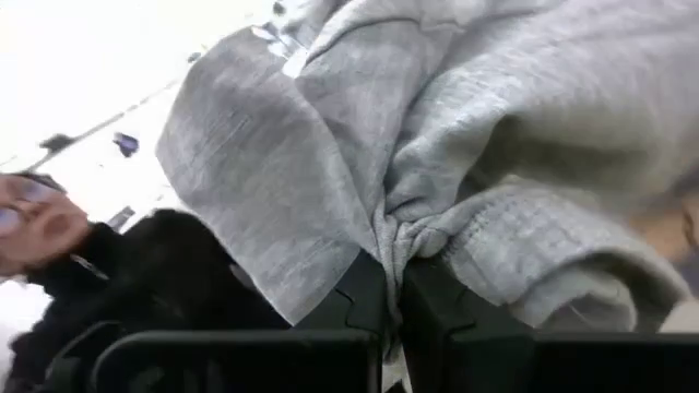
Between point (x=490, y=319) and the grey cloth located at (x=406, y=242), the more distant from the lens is the grey cloth located at (x=406, y=242).
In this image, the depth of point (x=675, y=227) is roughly 397 mm.
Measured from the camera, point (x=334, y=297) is 70 mm away.
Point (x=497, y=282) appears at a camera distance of 80 mm.
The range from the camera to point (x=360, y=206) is 89 mm.
